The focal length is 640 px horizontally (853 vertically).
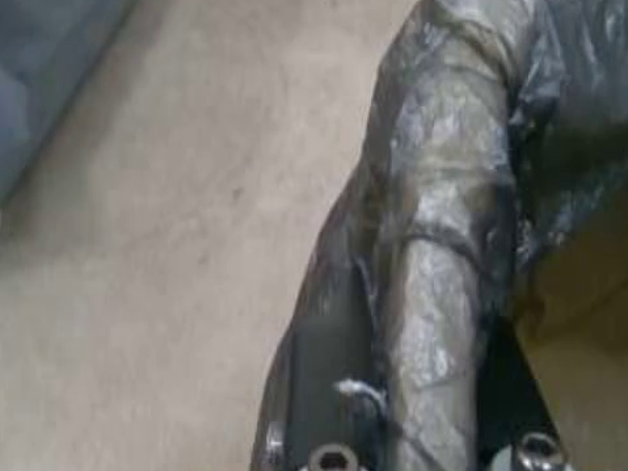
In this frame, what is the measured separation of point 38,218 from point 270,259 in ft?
0.902

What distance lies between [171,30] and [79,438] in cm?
54.8

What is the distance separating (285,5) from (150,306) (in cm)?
49.8

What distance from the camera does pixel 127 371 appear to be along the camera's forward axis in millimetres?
614

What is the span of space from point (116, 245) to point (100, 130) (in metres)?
0.172

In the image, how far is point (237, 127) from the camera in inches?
33.21

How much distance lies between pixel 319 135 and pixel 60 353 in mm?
378

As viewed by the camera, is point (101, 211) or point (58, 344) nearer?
point (58, 344)

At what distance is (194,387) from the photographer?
0.605 meters

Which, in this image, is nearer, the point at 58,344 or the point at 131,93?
the point at 58,344

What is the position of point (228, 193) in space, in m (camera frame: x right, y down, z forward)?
(-0.101, -0.036, 0.768)

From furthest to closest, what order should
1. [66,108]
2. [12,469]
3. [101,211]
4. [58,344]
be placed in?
[66,108]
[101,211]
[58,344]
[12,469]

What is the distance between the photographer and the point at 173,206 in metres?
0.755

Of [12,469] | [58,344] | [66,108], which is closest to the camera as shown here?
[12,469]

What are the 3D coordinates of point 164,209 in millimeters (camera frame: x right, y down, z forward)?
(-174, -21, 751)

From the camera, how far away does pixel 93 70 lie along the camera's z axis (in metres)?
0.915

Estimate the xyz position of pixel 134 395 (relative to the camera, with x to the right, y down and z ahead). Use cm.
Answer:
(-17.1, 11.5, 60.0)

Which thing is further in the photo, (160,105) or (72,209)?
(160,105)

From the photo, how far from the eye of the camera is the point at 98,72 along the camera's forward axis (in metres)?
0.911

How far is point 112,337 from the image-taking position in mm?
641

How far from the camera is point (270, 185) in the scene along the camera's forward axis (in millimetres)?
778

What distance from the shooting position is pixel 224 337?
25.27 inches

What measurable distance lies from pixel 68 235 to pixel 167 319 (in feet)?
0.515
